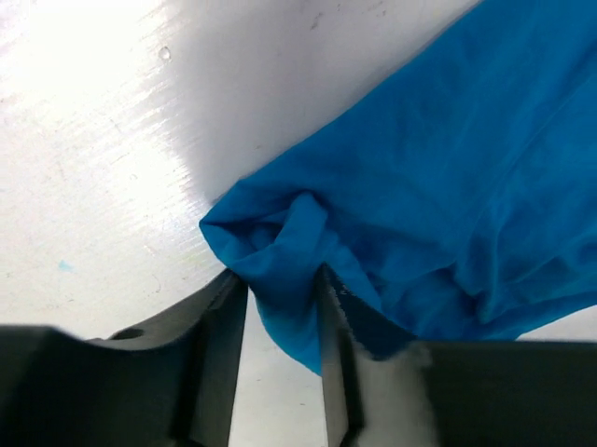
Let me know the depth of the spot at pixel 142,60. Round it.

0.12 meters

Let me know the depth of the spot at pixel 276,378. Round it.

0.25 meters

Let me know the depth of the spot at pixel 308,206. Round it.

0.15 meters

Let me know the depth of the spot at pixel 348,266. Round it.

0.16 meters

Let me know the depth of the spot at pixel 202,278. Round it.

0.18 meters

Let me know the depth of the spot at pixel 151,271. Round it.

0.17 meters

